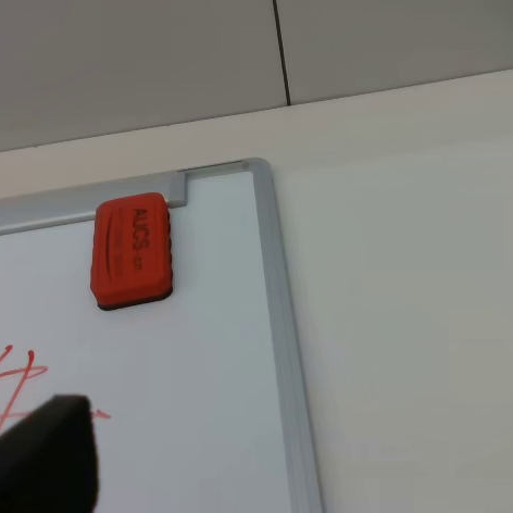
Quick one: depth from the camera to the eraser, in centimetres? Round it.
51 cm
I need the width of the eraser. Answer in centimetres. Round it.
6 cm
